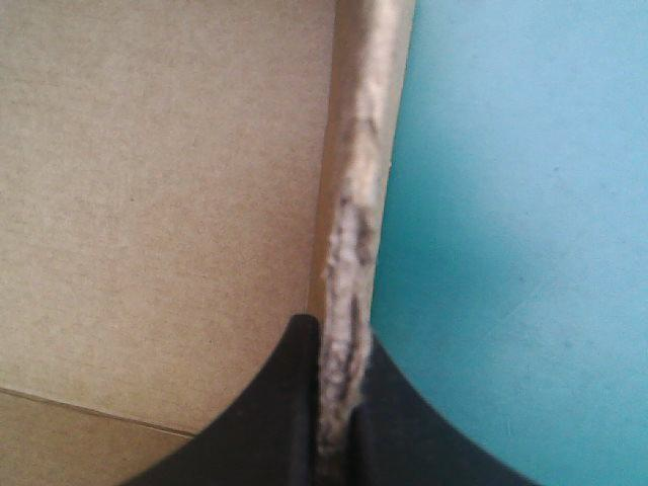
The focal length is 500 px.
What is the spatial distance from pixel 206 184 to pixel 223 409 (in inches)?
3.48

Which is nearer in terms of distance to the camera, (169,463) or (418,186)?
(169,463)

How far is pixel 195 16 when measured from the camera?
0.594ft

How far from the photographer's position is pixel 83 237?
7.88 inches

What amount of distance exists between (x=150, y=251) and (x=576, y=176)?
15.8 centimetres

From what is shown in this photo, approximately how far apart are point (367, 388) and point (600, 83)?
0.139 meters

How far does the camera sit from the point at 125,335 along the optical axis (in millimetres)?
202

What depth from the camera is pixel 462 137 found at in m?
0.177

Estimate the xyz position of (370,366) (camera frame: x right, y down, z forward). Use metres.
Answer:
(0.009, 0.027, 0.093)

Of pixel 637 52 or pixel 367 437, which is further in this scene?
pixel 637 52

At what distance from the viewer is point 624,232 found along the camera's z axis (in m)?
0.173

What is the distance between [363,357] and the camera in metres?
0.095

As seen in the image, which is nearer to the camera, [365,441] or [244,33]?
[365,441]

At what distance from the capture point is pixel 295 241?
7.32 inches

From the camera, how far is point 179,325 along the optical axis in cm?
19.8

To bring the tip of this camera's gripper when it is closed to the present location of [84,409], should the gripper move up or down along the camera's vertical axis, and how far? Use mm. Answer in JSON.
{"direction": "down", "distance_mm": 47}

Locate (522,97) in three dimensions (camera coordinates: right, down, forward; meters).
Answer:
(0.068, -0.042, 0.172)

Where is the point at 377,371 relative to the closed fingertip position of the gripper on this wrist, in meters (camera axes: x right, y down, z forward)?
(0.009, -0.004, -0.031)

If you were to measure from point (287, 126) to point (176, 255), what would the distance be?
0.066 metres

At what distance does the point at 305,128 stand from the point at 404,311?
0.256ft

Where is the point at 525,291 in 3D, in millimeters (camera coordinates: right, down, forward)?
(73, 26, 181)

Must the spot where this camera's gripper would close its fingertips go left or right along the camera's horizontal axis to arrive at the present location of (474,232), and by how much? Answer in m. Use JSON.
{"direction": "right", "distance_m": 0.053}

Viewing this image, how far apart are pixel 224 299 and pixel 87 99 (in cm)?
9.2

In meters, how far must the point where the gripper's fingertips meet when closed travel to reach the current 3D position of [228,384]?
0.090

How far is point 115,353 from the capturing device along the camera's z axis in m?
0.204
